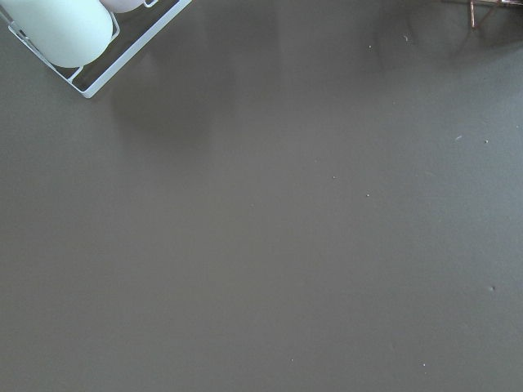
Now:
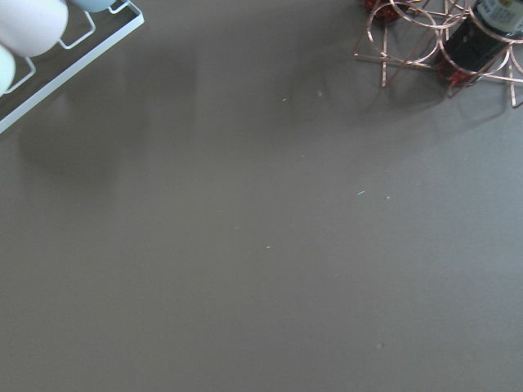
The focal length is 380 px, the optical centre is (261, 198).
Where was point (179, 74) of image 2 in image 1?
[260, 27]
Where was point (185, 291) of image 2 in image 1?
[286, 241]
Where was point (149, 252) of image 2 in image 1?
[247, 205]
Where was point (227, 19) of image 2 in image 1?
out of view
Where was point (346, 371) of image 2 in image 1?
[456, 317]
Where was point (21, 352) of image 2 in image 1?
[135, 304]
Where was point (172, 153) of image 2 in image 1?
[261, 106]
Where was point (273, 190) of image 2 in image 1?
[366, 139]
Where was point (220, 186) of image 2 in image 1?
[312, 137]
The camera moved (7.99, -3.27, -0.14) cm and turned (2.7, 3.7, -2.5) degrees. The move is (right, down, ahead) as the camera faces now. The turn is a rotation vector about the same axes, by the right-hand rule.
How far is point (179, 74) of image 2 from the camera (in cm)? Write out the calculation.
Match in image 1: (260, 27)
Lens distortion: small
With the camera's turn undone = (260, 27) rotated by (-2.7, -3.7, 2.5) degrees = (243, 47)
Parallax in x = 243 - 179 = 64 px
Pixels from centre = 243 - 261 = -18 px
Depth = (focal length * move right - pixels from centre * move ahead) / parallax = (380 * 7.99 - (-18) * (-0.14)) / 64 = (3036.2 - 2.52) / 64 = 3033.68 / 64 = 47.4 cm
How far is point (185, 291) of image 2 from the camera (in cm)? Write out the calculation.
Match in image 1: (286, 241)
Lens distortion: small
With the camera's turn undone = (286, 241) rotated by (-2.7, -3.7, 2.5) degrees = (259, 260)
Parallax in x = 259 - 185 = 74 px
Pixels from centre = 259 - 261 = -2 px
Depth = (focal length * move right - pixels from centre * move ahead) / parallax = (380 * 7.99 - (-2) * (-0.14)) / 74 = (3036.2 - 0.28) / 74 = 3035.92 / 74 = 41.0 cm
